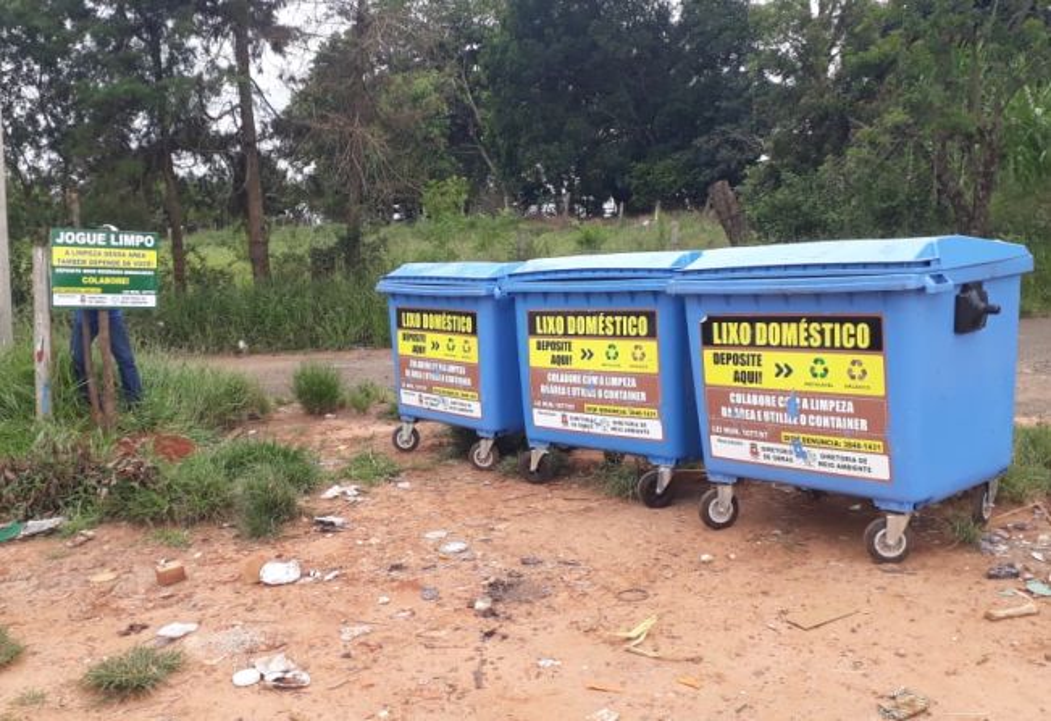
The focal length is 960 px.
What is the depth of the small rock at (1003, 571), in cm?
381.6
